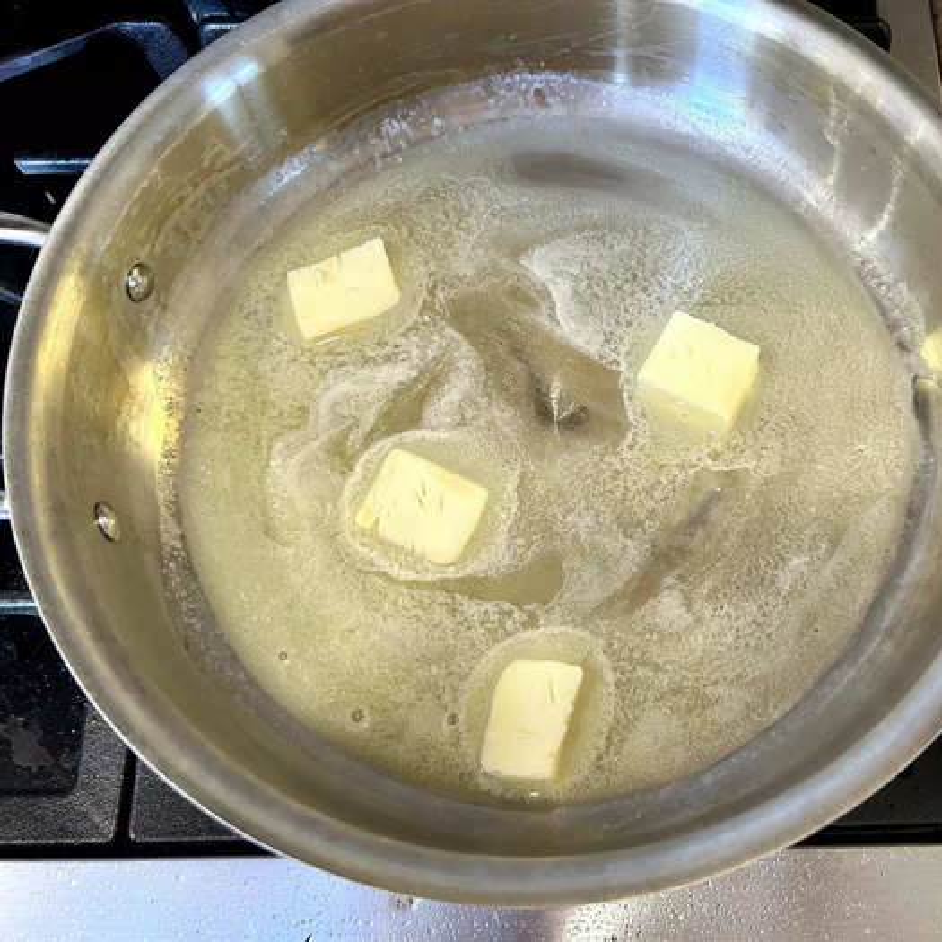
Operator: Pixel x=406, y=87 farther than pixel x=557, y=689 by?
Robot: 97 mm
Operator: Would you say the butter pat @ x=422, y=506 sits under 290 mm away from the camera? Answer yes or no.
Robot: no
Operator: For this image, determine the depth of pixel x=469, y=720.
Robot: 468 mm
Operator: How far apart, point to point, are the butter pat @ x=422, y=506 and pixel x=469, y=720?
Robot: 66 mm
